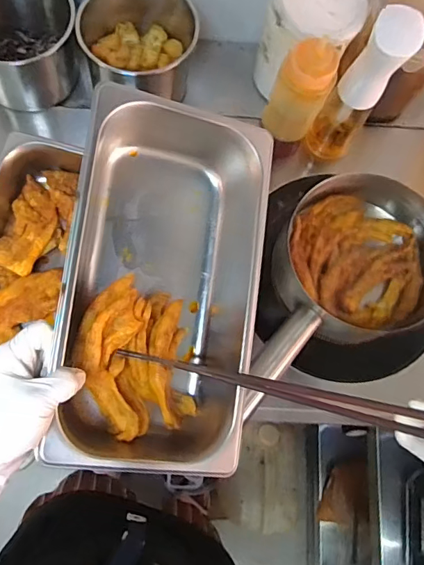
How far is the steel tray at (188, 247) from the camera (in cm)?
43.4
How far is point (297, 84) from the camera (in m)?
0.555
